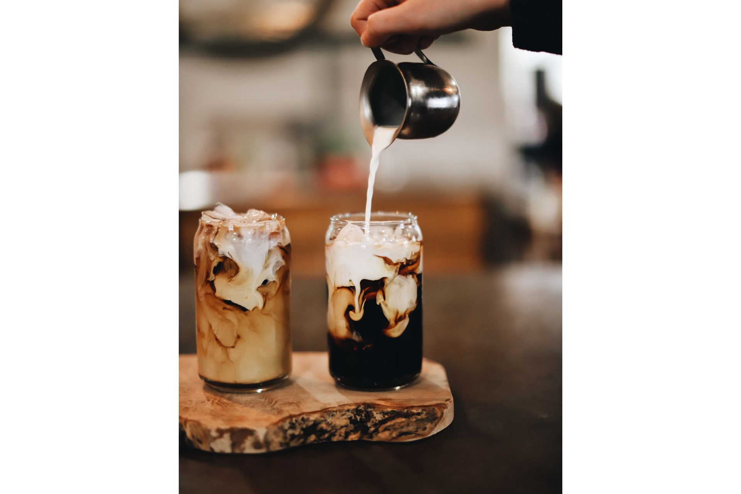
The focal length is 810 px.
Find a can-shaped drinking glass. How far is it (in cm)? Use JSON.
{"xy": [242, 299], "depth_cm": 57.6}
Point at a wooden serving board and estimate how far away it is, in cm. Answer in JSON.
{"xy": [309, 410], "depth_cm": 54.7}
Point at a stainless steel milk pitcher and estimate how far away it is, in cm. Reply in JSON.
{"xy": [407, 98], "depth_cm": 59.7}
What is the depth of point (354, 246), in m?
0.581
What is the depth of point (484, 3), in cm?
61.4
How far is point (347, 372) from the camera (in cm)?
58.8
